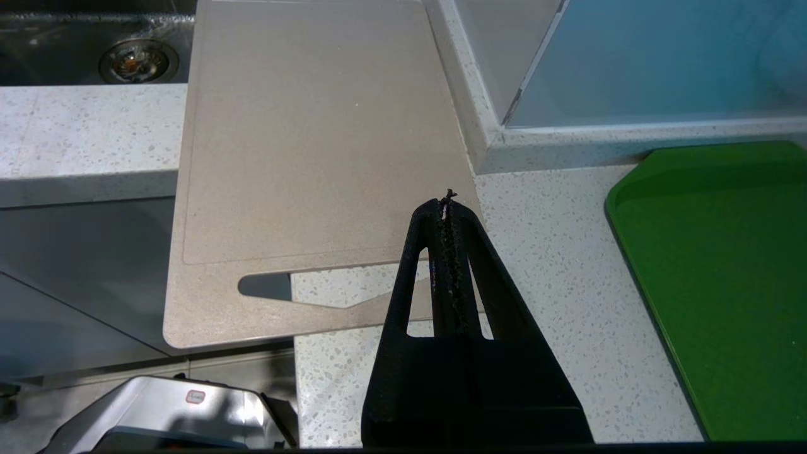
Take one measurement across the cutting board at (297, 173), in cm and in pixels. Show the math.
Real size ~ 24.4 cm
Opposite edges: (179, 173), (470, 173)
Size in the image = 470 - 179 = 291 px
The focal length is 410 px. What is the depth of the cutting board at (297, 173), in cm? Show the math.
Depth = focal length * real size / size in the image = 410 * 24.4 / 291 = 34.4 cm
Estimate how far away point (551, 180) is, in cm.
39.0
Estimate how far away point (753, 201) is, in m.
0.409
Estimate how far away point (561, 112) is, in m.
0.339
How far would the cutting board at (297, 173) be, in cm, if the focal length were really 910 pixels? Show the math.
Depth = focal length * real size / size in the image = 910 * 24.4 / 291 = 76.3 cm
